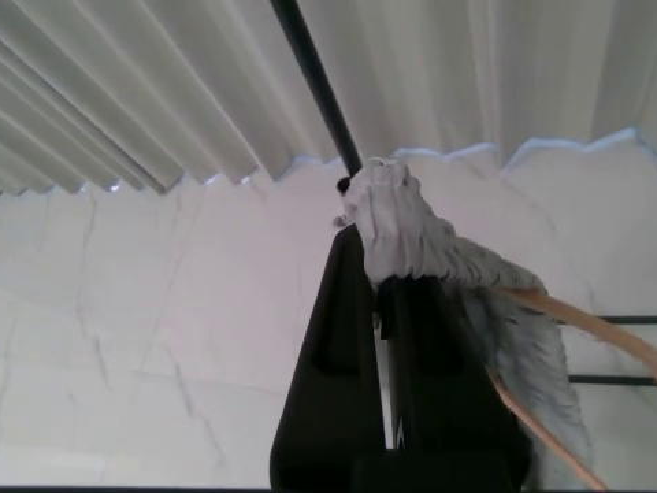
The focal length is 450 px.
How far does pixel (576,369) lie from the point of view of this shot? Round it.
104 cm
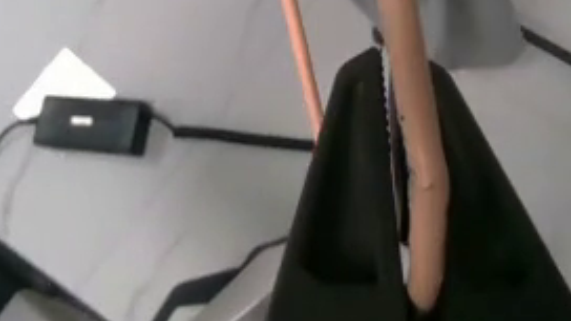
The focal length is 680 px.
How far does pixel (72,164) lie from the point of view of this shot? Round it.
131 cm
